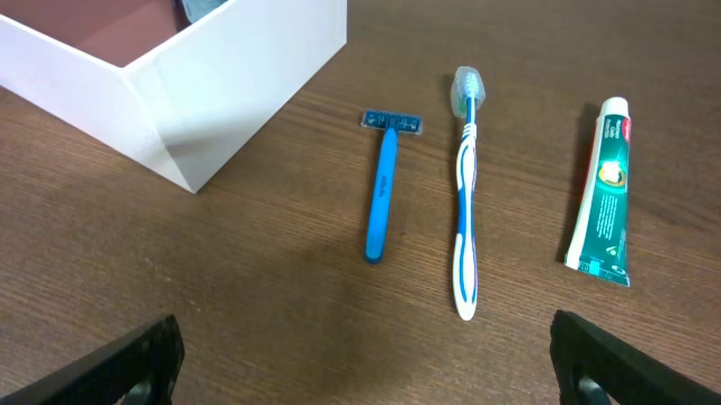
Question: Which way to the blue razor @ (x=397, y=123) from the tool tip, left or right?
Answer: right

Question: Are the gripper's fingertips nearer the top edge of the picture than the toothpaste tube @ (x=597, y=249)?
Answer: no

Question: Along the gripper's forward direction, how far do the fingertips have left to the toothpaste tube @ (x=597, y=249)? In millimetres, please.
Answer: 108 millimeters

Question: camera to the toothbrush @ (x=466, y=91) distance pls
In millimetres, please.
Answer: 263 millimeters

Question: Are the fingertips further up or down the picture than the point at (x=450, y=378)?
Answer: up

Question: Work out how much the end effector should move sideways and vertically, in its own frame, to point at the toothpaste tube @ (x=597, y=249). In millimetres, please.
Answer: right 138 millimeters and down 41 millimeters

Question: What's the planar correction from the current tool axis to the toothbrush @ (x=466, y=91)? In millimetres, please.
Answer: right 78 millimeters and up 34 millimeters

